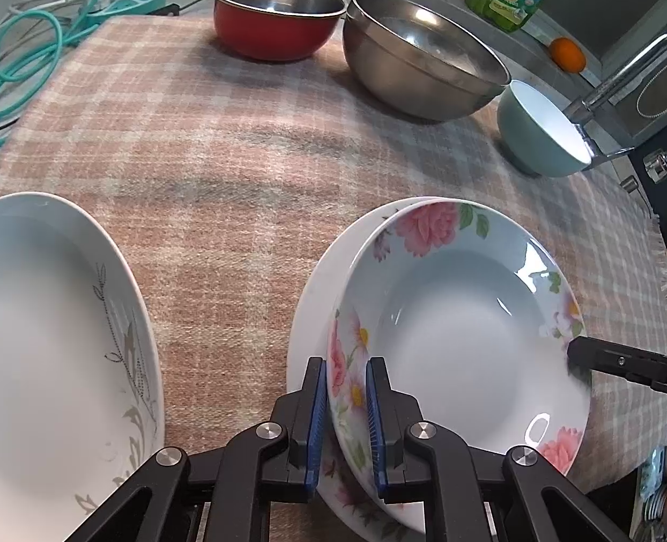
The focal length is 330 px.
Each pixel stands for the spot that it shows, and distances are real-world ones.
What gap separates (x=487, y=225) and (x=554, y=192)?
19.4 centimetres

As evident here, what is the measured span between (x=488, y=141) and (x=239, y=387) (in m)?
0.295

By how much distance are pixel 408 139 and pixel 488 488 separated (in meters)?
0.236

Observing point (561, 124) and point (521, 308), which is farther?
point (561, 124)

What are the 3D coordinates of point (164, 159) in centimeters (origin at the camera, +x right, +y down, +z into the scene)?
(-10.0, -6.6, 16.9)

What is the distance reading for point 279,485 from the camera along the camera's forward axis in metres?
0.065

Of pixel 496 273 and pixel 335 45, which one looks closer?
pixel 496 273

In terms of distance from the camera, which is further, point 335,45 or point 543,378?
point 335,45

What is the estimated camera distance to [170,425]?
0.413ft

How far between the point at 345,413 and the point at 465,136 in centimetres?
25.8

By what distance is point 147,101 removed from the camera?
181 mm

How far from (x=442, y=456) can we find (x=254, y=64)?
277mm

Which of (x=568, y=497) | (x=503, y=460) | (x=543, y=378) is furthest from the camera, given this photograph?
(x=543, y=378)

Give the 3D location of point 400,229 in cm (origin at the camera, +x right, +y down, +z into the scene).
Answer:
(3.2, -2.0, 15.5)

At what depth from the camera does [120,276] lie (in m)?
0.118

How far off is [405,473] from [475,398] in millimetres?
118

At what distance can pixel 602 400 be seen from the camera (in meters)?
0.213

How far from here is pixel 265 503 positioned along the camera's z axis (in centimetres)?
6.1

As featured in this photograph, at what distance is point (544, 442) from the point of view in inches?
6.05

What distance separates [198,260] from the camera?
15.8 centimetres

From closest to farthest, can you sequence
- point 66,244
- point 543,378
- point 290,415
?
point 290,415 < point 66,244 < point 543,378

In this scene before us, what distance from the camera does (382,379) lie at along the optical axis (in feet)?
0.345

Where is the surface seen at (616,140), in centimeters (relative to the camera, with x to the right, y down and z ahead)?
(63.2, -30.5, 49.6)
